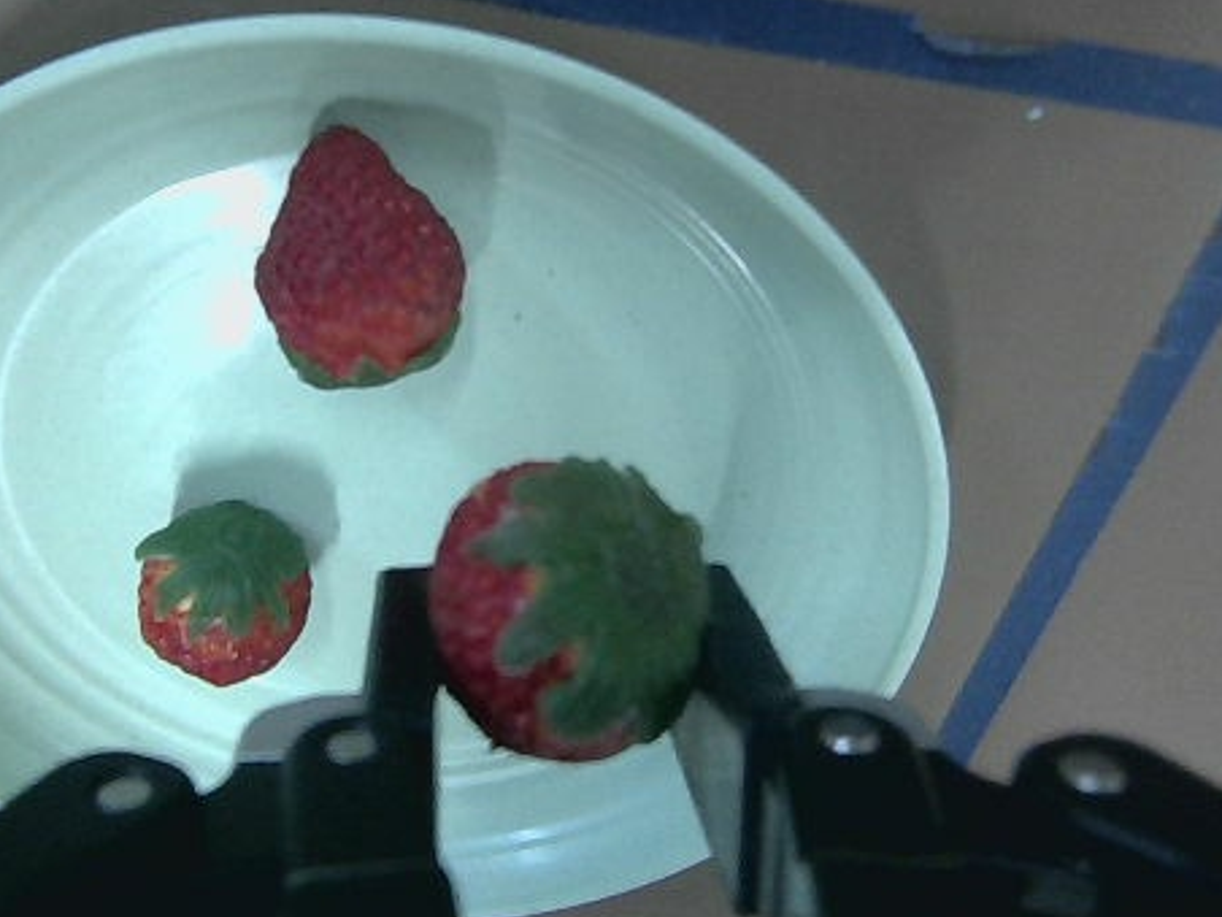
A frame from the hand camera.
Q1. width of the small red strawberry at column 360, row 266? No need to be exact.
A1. 0.03 metres

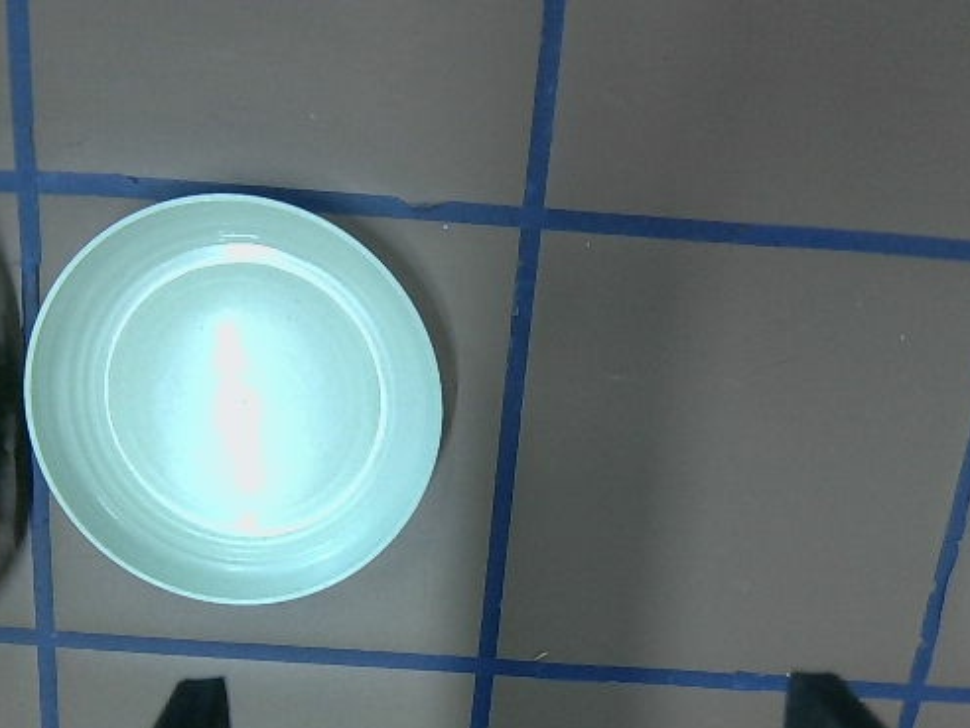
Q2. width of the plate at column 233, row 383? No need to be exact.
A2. 0.20 metres

